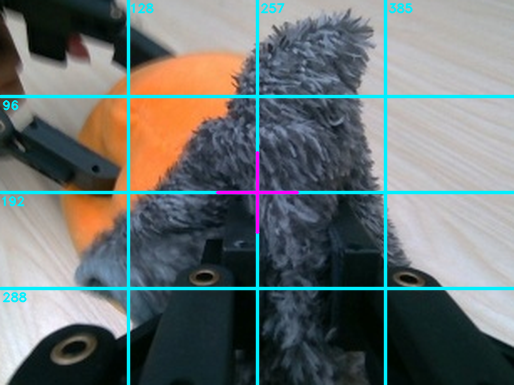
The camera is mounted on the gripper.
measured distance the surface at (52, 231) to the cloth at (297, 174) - 18.3 centimetres
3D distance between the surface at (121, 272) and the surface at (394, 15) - 36.2 centimetres
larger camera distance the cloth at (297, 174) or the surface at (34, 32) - The surface at (34, 32)
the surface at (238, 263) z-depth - 7.2 centimetres
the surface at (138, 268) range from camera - 8.7 centimetres
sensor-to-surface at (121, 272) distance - 8.7 centimetres
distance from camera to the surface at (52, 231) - 20.9 centimetres
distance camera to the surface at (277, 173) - 8.1 centimetres
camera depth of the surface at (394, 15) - 34.9 centimetres
